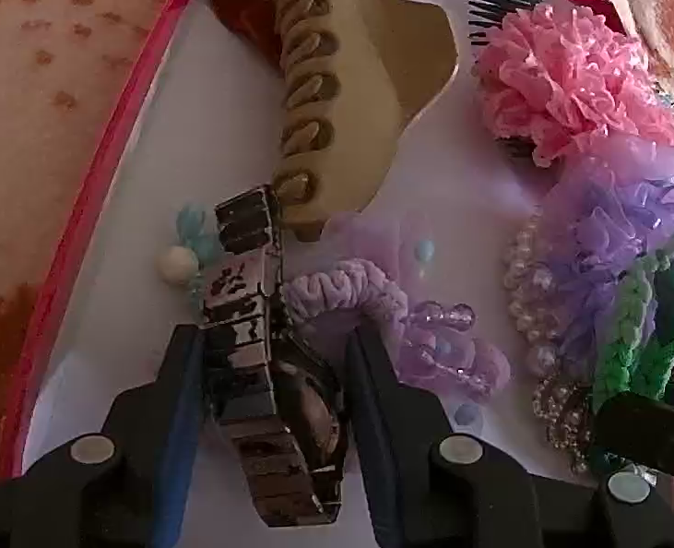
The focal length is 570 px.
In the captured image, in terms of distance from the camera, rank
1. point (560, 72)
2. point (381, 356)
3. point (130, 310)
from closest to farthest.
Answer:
point (381, 356) < point (130, 310) < point (560, 72)

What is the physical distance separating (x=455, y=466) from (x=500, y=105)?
14.7cm

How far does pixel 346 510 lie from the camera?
13.4 cm

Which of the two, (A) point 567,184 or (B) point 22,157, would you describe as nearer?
(B) point 22,157

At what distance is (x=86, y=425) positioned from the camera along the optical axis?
0.384ft

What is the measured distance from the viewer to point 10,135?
0.14 m

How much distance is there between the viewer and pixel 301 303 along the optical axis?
0.12 metres

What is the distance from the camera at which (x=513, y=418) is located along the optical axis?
16.8 cm

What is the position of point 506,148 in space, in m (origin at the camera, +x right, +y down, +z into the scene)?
(0.068, -0.048, 0.214)

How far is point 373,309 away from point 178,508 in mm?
63

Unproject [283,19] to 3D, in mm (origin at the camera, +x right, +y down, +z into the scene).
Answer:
(-16, -78, 163)

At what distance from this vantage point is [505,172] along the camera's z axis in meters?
0.21

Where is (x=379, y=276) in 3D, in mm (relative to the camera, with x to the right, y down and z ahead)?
(10, 1, 128)

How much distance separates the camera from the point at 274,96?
181 millimetres

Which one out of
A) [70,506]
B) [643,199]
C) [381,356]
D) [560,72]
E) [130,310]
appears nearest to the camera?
[70,506]

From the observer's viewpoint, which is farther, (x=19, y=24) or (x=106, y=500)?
(x=19, y=24)

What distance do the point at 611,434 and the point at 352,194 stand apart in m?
0.10

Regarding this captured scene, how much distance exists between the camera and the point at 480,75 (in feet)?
0.64

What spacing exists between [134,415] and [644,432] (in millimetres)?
133

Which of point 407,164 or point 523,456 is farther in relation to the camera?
point 407,164

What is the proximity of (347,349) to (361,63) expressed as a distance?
8.7cm

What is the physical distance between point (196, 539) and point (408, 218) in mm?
115

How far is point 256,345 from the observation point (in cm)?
11.4
